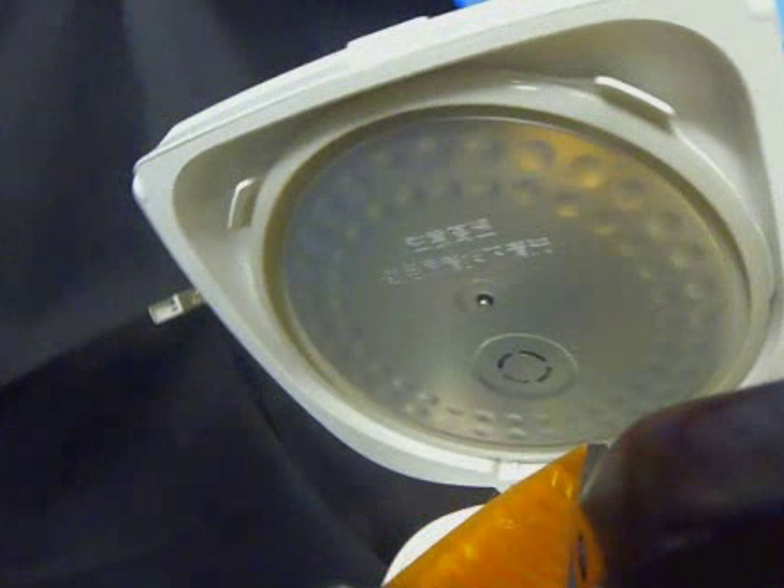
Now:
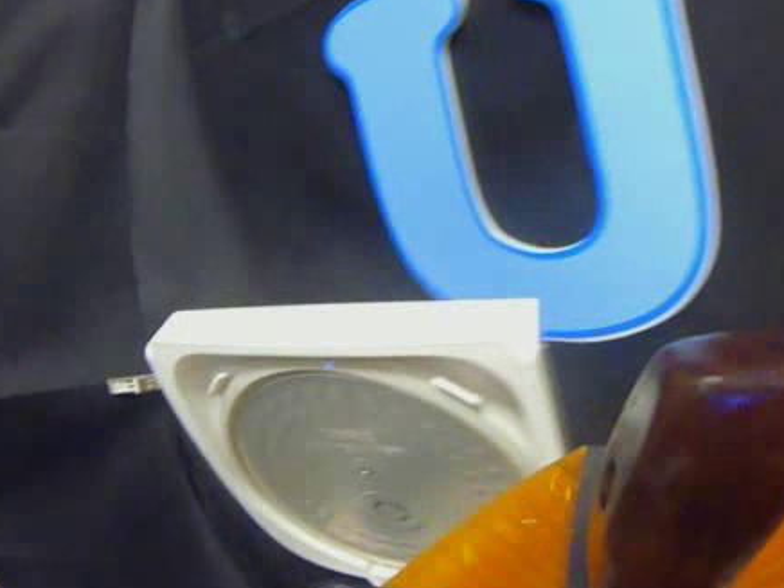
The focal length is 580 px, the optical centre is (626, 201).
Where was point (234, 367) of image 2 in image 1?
[253, 165]
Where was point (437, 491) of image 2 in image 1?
[605, 315]
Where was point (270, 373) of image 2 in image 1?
[319, 141]
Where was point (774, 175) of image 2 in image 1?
out of view
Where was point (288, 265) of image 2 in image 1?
hidden
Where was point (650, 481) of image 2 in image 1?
on the gripper
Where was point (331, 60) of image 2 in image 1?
out of view
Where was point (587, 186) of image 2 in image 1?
out of view
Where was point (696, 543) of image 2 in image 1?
on the gripper
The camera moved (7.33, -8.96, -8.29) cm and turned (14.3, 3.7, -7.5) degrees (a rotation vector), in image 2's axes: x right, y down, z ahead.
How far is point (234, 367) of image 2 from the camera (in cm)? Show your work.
Same point in image 1: (253, 165)
Lens distortion: too large to triangulate
Depth by eye ~ 23.3 cm
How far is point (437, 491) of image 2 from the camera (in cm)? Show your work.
Same point in image 1: (605, 315)
Lens distortion: too large to triangulate
Depth by eye ~ 26.0 cm
